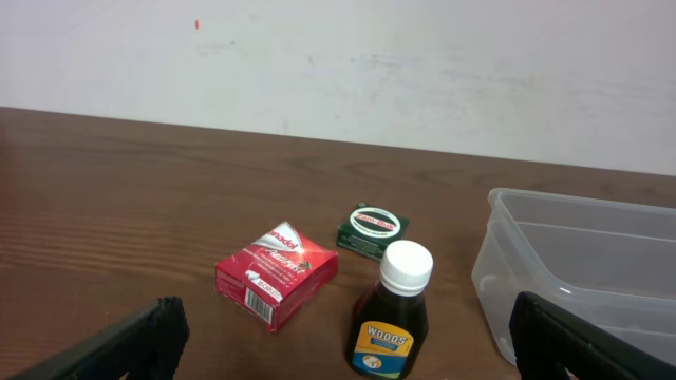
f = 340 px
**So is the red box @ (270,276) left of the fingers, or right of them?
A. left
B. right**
A.

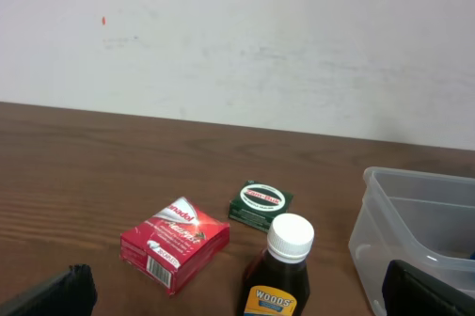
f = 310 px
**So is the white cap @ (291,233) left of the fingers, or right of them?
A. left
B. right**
B.

